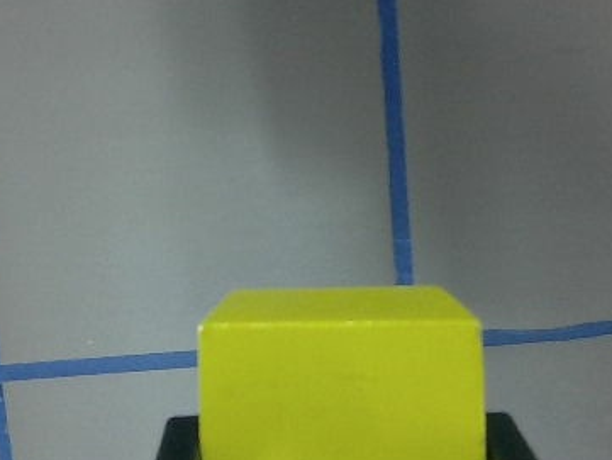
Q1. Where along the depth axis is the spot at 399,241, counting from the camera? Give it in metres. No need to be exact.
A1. 0.44

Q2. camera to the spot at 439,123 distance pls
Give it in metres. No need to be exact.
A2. 0.43

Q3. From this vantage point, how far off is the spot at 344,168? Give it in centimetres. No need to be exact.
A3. 43

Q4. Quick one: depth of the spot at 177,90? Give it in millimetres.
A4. 422

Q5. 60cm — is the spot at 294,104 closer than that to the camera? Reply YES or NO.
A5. YES

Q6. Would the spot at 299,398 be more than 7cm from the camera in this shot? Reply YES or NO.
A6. YES

